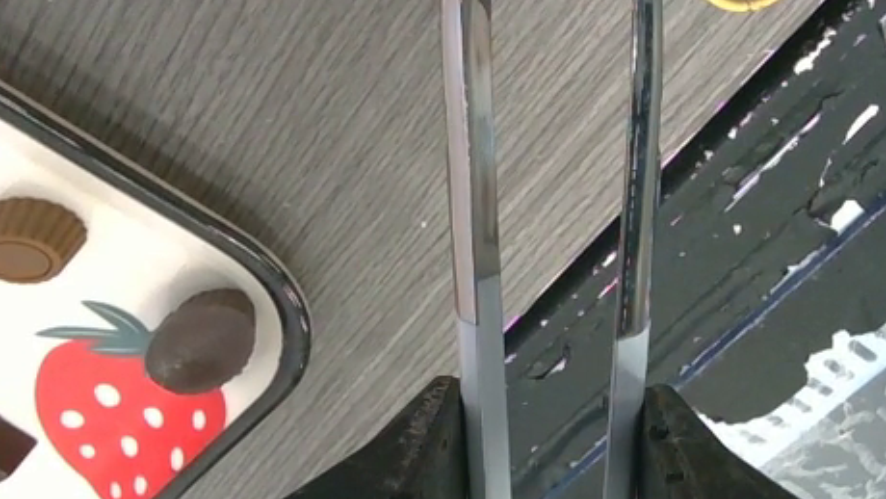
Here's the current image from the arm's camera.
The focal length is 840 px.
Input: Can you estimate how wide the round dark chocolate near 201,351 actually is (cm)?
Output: 2.9 centimeters.
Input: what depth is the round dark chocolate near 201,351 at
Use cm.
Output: 24.0 centimeters.
